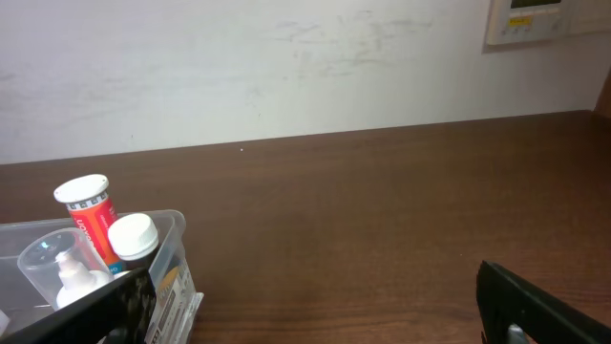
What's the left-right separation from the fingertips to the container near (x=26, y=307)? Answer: left 28.0 centimeters
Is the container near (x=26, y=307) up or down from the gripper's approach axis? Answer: down
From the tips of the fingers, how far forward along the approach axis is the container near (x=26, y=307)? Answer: 15.2 centimeters
